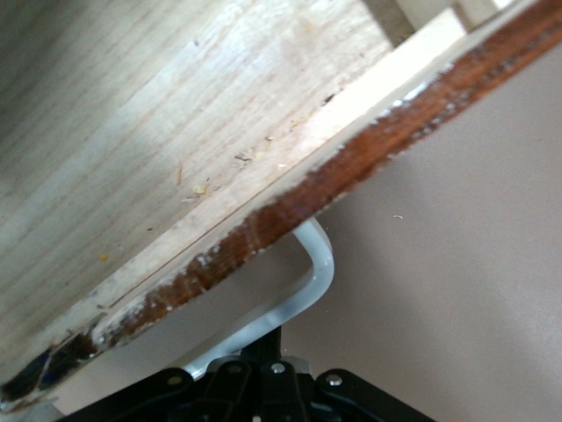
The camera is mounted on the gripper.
From the lens, the white U-shaped handle seen at (x=303, y=291) is about 15 centimetres away.
Measured from the camera, pixel (x=290, y=22) is 14 centimetres away.
Of pixel (x=165, y=243) and pixel (x=522, y=185), the one sitting further away is pixel (x=522, y=185).
The depth at pixel (x=24, y=409) is 14 centimetres.
